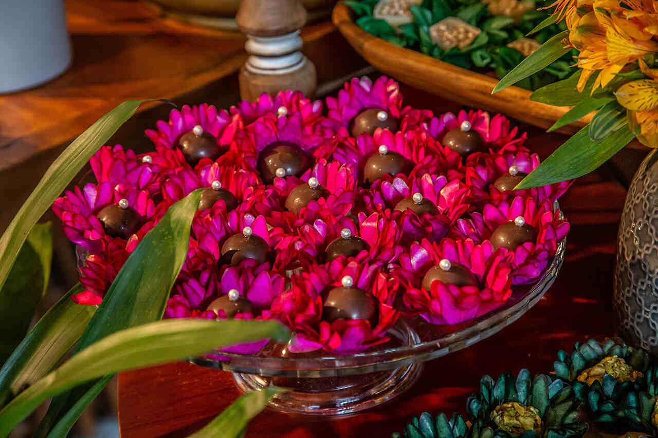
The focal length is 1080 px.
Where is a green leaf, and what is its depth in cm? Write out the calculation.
Position in the image: (136, 287)
Edges: (37, 435), (201, 191)
Apparent span = sqrt((201 - 37)**2 + (435 - 191)**2) = 294 px
Physical span ~ 15.5 cm
Depth = focal length * physical span / apparent span = 1080 * 15.5 / 294 = 56.9 cm
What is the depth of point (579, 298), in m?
0.731
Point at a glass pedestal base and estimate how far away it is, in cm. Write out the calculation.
Position in the image: (333, 391)
Edges: (242, 391), (417, 379)
Apparent span = sqrt((417 - 242)**2 + (391 - 379)**2) = 175 px
Physical span ~ 10.7 cm
Depth = focal length * physical span / apparent span = 1080 * 10.7 / 175 = 66.0 cm
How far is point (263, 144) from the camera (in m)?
0.758
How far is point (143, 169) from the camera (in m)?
0.711
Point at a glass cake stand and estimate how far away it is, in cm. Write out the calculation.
Position in the image: (373, 363)
Edges: (244, 390), (552, 282)
Apparent span = sqrt((552 - 244)**2 + (390 - 282)**2) = 326 px
Physical span ~ 18.3 cm
Depth = focal length * physical span / apparent span = 1080 * 18.3 / 326 = 60.6 cm
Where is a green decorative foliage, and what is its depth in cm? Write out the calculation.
Position in the image: (577, 158)
Edges: (515, 188), (632, 133)
Apparent span = sqrt((632 - 515)**2 + (188 - 133)**2) = 129 px
Physical span ~ 7.3 cm
Depth = focal length * physical span / apparent span = 1080 * 7.3 / 129 = 61.1 cm
